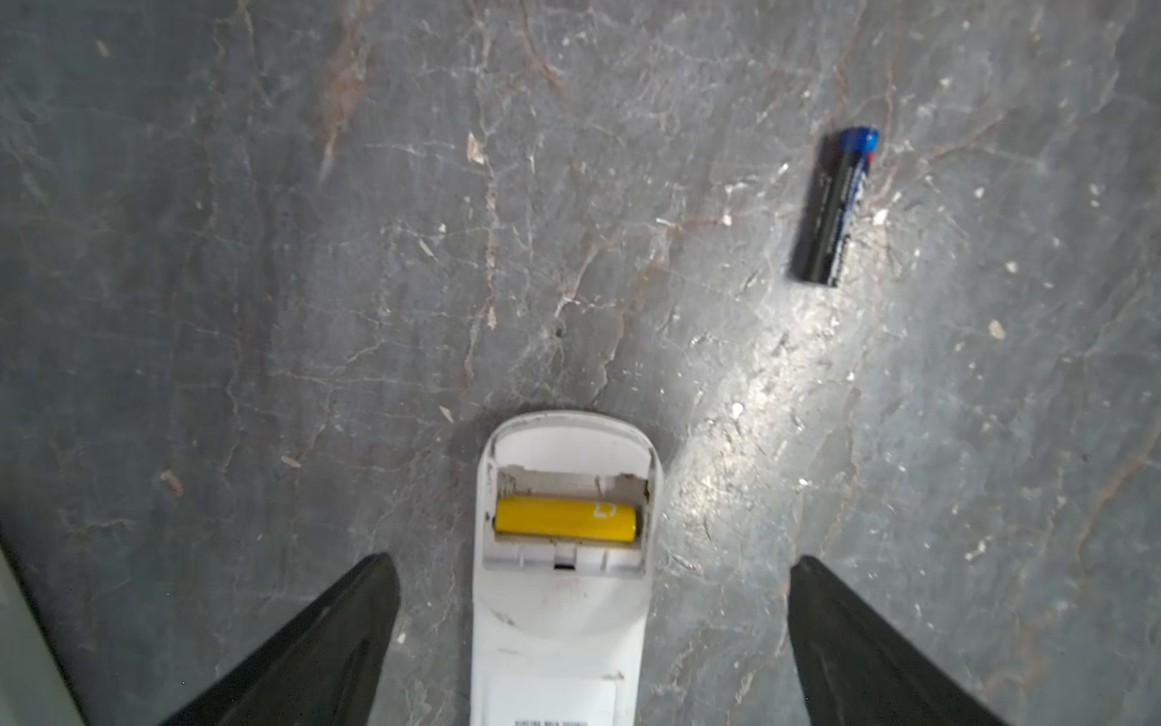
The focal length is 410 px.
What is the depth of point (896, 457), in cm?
14.0
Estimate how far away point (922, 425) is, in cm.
13.8
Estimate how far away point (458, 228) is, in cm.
12.4
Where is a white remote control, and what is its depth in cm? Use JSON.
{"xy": [560, 616], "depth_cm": 12.5}
